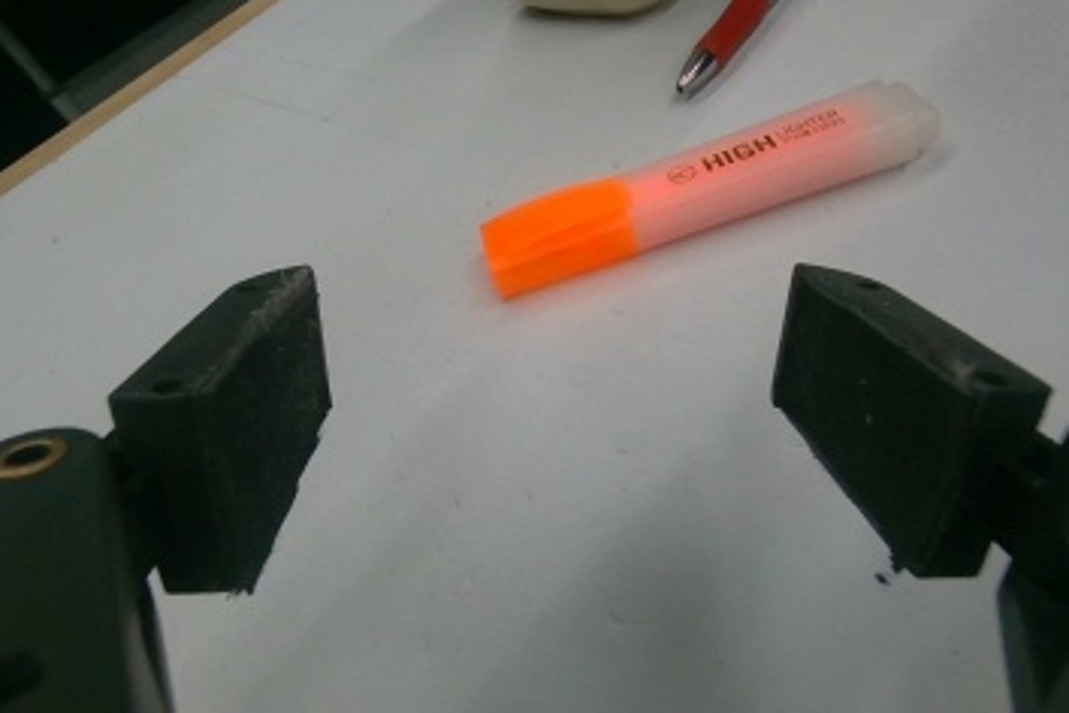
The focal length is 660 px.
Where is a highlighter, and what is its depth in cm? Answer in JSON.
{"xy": [708, 185], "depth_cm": 17.0}
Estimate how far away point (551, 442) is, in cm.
15.2
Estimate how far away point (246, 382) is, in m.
0.083
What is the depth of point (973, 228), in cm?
15.5
